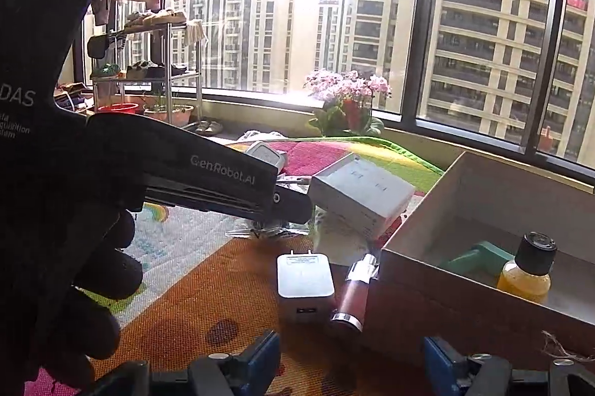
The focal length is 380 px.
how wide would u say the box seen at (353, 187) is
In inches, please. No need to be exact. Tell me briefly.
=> The box seen at (353, 187): about 3 inches.
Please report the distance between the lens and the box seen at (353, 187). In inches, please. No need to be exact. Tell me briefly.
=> Roughly 12 inches from the viewpoint.
